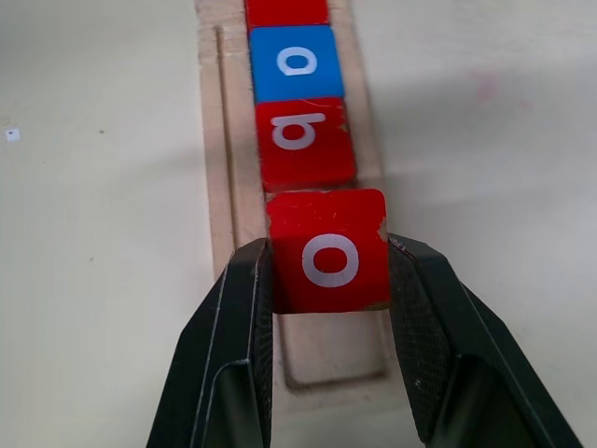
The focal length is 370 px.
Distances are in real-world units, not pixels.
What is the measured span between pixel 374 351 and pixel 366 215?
1.82 inches

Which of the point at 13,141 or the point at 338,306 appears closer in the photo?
the point at 338,306

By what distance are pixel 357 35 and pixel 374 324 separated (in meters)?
0.11

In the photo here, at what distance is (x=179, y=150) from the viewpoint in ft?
0.43

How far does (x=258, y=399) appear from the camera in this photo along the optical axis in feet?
0.21

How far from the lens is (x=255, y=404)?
2.51 inches

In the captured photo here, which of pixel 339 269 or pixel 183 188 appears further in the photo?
pixel 183 188

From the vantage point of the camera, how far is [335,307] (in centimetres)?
9.4

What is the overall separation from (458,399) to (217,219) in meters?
0.09

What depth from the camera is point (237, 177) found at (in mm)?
129

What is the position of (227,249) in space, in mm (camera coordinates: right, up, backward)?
(-23, -9, -124)

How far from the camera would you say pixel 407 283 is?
0.08 meters

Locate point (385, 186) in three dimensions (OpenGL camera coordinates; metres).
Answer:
(0.032, 0.013, -0.130)

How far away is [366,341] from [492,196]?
70 millimetres

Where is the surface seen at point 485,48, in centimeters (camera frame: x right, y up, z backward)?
(7.9, 7.3, -15.0)

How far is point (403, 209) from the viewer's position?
0.421ft

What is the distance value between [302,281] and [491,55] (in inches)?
5.00

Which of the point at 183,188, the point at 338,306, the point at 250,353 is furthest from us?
the point at 183,188

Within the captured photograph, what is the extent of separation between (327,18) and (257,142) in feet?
0.18

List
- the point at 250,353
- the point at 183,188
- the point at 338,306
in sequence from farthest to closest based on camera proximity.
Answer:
the point at 183,188 > the point at 338,306 > the point at 250,353

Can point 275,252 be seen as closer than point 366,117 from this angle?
Yes

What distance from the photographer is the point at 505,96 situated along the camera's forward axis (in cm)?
14.4

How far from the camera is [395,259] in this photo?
0.09 meters
